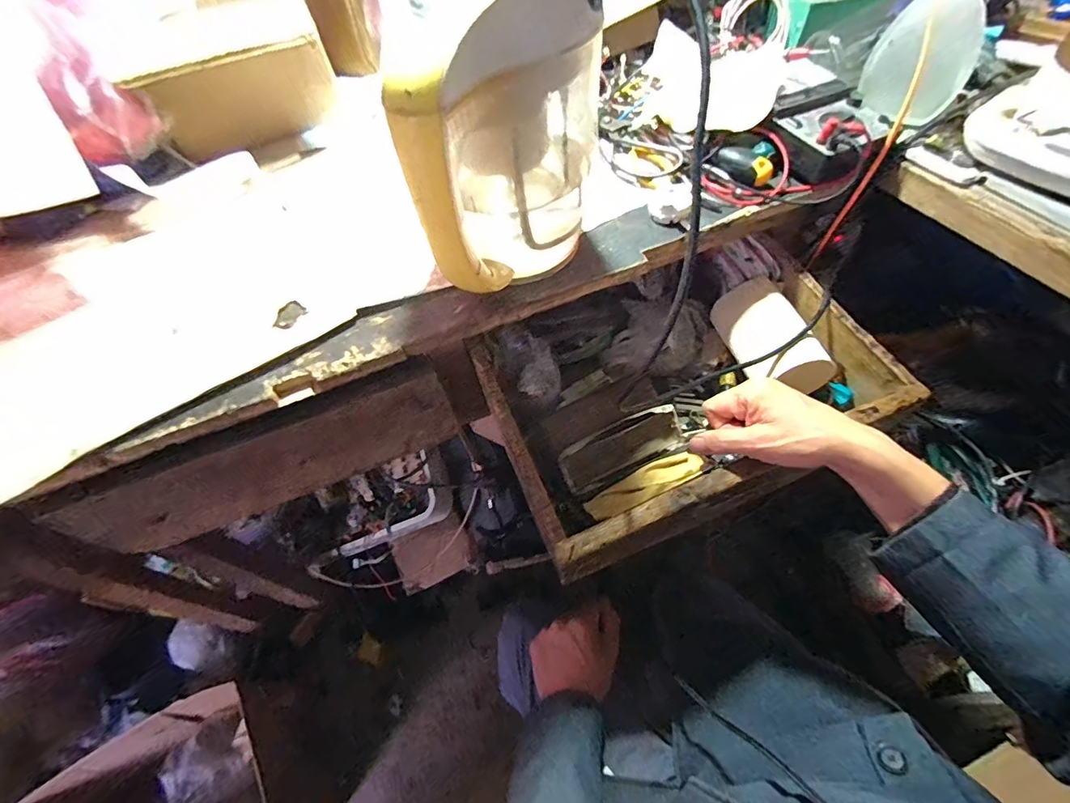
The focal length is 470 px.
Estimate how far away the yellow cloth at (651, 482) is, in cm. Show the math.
Endpoints: (587, 512), (701, 456)
Real size ≈ 13.7 cm
Size in the image = sqrt((701 - 587)^2 + (512 - 456)^2) = 127 px
Depth = focal length * real size / size in the image = 470 * 13.7 / 127 = 50.7 cm
